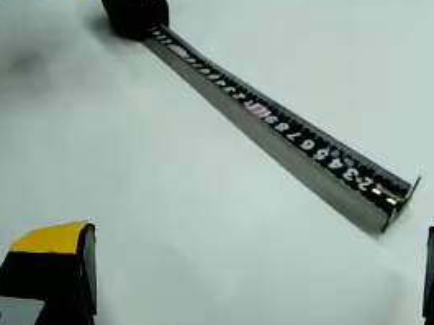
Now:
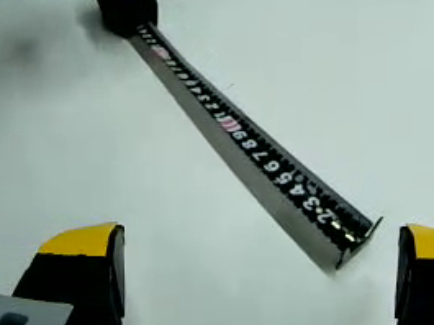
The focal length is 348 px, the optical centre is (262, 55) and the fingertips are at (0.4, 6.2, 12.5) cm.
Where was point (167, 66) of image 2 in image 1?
[188, 64]
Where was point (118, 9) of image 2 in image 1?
[124, 12]
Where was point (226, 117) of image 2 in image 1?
[255, 104]
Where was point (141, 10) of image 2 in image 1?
[151, 13]
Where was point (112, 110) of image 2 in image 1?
[128, 114]
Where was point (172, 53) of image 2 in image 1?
[190, 51]
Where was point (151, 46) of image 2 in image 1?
[168, 46]
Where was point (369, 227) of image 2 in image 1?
[408, 189]
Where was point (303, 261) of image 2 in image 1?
[340, 238]
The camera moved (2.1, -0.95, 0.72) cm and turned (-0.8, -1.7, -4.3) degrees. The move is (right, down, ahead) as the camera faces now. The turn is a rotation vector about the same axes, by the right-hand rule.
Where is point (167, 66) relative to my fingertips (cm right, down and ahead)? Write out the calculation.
Same point in image 1: (188, 64)
Lens distortion: small
With the camera's turn undone = (188, 64) rotated by (0.8, 1.7, 4.3) degrees = (198, 54)
Parallax in x = 198 − 167 = 31 px
Pixels from centre = 198 − 262 = -64 px
Depth = (focal length × move right − pixels from centre × move ahead) / parallax = (348 × 2.1 − (-64) × 0.72) / 31 = (730.8 − (-46.08)) / 31 = 776.88 / 31 = 25.1 cm
Right of the camera = (x − centre x) × depth / focal length = (167 − 262) × 25.1 / 348 = -6.9 cm
Down from the camera = (y − centre y) × depth / focal length = (66 − 55) × 25.1 / 348 = 0.8 cm
From the fingertips = (right, down, depth) − fingertips = (-6.9, 0.8, 25.1) − (0.4, 6.2, 12.5) = (-7.3, -5.4, 12.6) cm
Between the fingers? no
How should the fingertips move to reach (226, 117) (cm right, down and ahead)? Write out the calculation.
Same point in image 1: (255, 104)
Lens distortion: small
With the camera's turn undone = (255, 104) rotated by (0.8, 1.7, 4.3) degrees = (262, 99)
Parallax in x = 262 − 226 = 36 px
Pixels from centre = 262 − 262 = 0 px
Depth = (focal length × move right − pixels from centre × move ahead) / parallax = (348 × 2.1 − 0 × 0.72) / 36 = (730.8 − 0) / 36 = 730.8 / 36 = 20.3 cm
Right of the camera = (x − centre x) × depth / focal length = (226 − 262) × 20.3 / 348 = -2.1 cm
Down from the camera = (y − centre y) × depth / focal length = (117 − 55) × 20.3 / 348 = 3.6 cm
From the fingertips = (right, down, depth) − fingertips = (-2.1, 3.6, 20.3) − (0.4, 6.2, 12.5) = (-2.5, -2.6, 7.8) cm
Between the fingers? no
